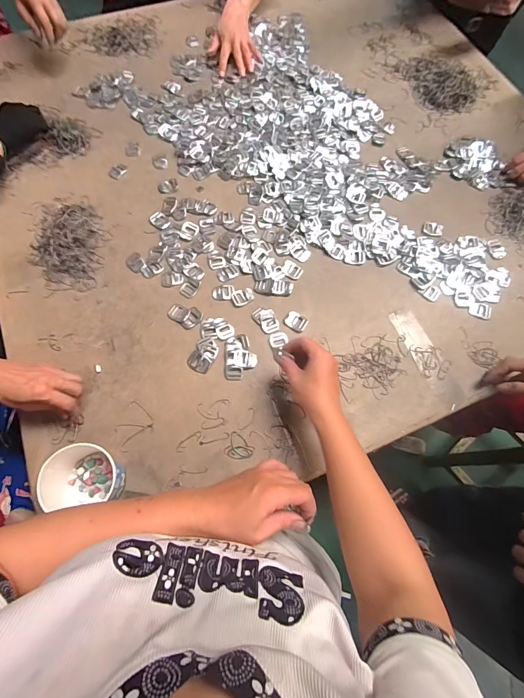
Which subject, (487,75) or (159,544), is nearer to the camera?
(159,544)

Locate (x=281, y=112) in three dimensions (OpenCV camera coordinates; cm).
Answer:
(4.3, -52.7, 76.6)

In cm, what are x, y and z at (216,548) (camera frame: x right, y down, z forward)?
(-4.0, 17.7, 30.6)

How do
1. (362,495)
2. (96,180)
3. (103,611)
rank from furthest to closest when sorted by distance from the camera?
(96,180) > (362,495) > (103,611)

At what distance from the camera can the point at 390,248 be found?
2.125ft

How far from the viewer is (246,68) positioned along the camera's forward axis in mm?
797

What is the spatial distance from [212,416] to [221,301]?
0.661 ft

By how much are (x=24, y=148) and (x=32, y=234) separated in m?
0.203

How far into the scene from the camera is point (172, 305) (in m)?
0.605

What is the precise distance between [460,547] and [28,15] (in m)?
1.398

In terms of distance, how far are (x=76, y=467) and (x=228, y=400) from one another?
9.43 inches

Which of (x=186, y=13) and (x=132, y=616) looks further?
(x=186, y=13)

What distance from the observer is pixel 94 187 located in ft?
2.285

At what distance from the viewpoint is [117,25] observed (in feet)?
2.823

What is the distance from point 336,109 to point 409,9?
0.471 m

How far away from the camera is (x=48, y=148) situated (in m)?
0.717

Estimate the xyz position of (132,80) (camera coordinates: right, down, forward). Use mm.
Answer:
(-301, -624, 800)

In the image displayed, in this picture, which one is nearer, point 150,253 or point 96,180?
point 150,253

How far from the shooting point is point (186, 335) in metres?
0.585

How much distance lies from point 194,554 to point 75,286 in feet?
1.686

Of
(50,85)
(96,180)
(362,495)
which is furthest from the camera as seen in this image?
(50,85)

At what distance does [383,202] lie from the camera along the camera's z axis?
2.275 feet

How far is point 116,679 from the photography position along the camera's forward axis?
0.188 metres
